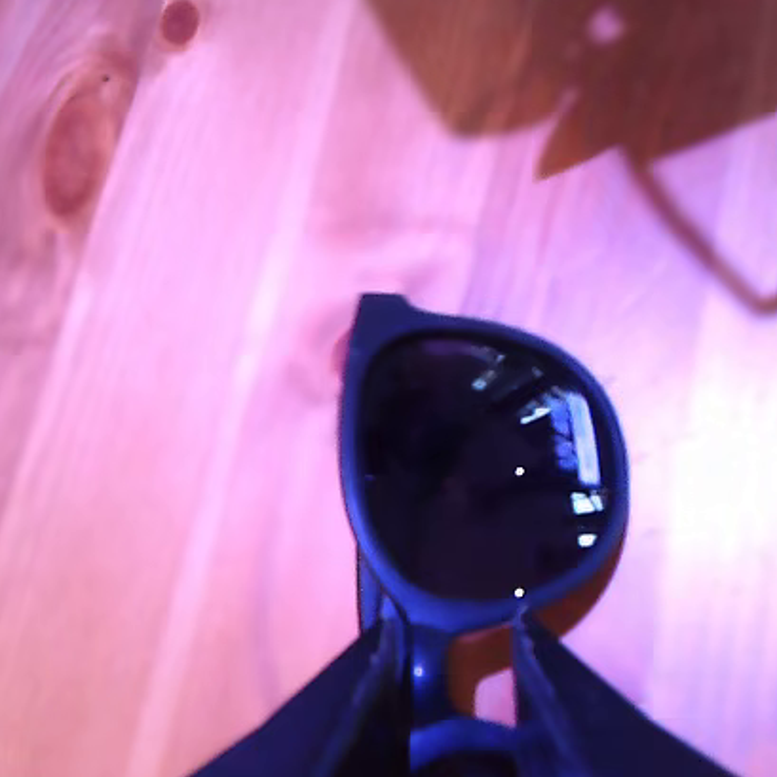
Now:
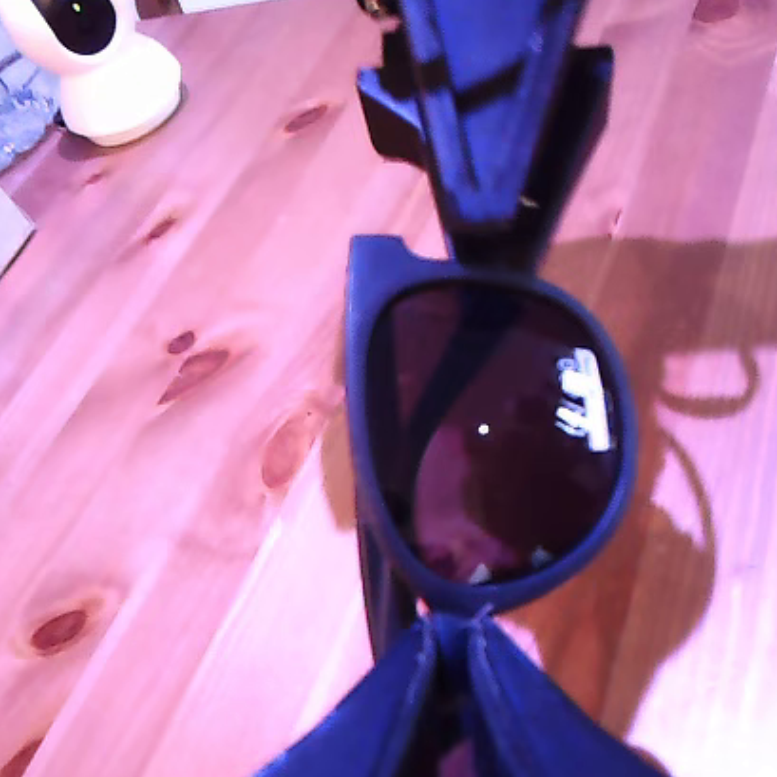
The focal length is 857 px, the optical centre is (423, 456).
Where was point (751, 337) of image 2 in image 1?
out of view
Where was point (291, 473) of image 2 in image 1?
[92, 191]
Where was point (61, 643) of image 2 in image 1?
out of view
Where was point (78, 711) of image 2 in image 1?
out of view
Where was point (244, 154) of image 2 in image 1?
out of view
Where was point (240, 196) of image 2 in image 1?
out of view
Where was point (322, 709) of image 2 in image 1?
[205, 587]
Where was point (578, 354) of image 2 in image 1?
moved
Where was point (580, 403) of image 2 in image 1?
moved
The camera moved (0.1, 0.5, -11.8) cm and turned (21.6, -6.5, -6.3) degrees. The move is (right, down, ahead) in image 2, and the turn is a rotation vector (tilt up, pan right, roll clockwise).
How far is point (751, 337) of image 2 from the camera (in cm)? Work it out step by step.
Same point in image 1: out of view, so can't triangulate
Depth by eye ≈ 31.0 cm
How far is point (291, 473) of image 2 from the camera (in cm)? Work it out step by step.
Same point in image 1: (92, 191)
Lens distortion: small
With the camera's turn undone = (92, 191) rotated by (-21.6, 6.5, 6.3) degrees = (224, 499)
Disparity in x = 224 - 291 = -67 px
Pixels from centre = 224 - 423 = -199 px
Depth = (focal length · move right - pixels from centre · move ahead) / disparity = (857 · 0.1 - (-199) · (-11.8)) / (-67) = (85.7 - 2348.2) / (-67) = -2262.5 / (-67) = 33.8 cm
